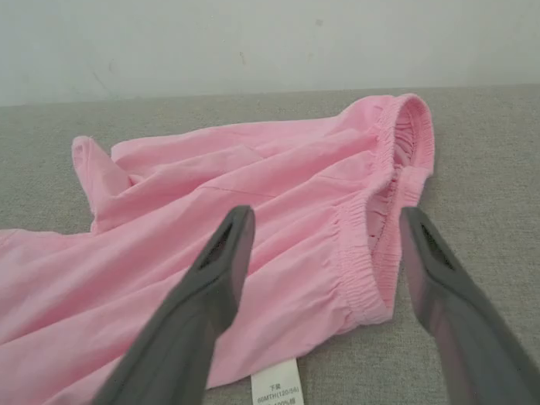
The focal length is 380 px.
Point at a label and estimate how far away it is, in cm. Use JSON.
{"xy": [277, 391], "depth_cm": 20.1}
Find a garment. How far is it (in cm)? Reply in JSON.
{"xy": [8, 346], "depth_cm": 21.2}
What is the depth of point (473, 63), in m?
0.56
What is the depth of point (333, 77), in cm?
59.9
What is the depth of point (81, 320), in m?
0.22
